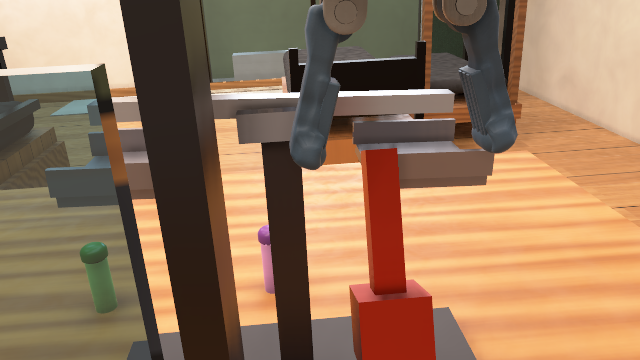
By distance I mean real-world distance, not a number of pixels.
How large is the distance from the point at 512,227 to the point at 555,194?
139 mm

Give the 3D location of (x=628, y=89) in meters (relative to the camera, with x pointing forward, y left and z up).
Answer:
(3.454, -2.090, 0.613)

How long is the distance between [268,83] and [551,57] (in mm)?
2821

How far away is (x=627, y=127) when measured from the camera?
3492mm

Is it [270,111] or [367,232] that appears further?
[270,111]

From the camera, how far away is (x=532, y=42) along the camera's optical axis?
4.703m

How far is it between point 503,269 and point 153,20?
1.668 feet

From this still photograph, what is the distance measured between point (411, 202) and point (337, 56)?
108.69 inches

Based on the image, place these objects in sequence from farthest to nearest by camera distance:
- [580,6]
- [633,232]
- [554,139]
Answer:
[580,6]
[554,139]
[633,232]

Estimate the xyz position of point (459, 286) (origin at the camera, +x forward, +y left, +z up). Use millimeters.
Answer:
(553, -151, -116)

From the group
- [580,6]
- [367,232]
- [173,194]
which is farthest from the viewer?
[580,6]

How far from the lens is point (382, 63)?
2236mm

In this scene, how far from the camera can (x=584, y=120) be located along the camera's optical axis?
3.950 m

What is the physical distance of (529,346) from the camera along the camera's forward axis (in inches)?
18.16

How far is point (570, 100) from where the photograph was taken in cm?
415.5

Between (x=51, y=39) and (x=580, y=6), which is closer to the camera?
(x=580, y=6)

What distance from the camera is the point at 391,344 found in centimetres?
24.7

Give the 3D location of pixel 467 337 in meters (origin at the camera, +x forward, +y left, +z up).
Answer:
(0.476, -0.138, -0.147)

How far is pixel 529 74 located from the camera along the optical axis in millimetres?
4804

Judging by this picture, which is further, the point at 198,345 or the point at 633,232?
the point at 633,232

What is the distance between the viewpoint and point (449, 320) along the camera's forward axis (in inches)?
18.84

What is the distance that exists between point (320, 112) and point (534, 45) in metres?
5.010

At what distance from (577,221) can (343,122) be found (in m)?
2.020
